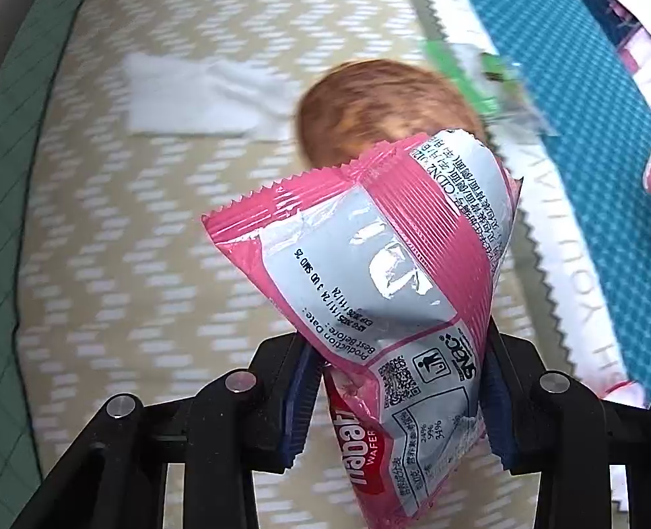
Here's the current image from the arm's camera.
Question: How far from the camera would you say the spot at pixel <625, 378> is? In millimetres, please. Number only.
Answer: 201

Question: Report the depth value at the spot at pixel <589, 42>. In millimetres, please. Number only.
Answer: 306

Question: Depth estimate for the spot at pixel <146, 364>, please. In millimetres, please. Number only.
Answer: 178

Question: between the spot at pixel <311, 209> and the spot at pixel <648, 388> which is further from camera
Answer: spot at pixel <648, 388>

Question: Check whether the distance from the camera to the spot at pixel <524, 458> is below 50 mm. True or false?
Answer: false

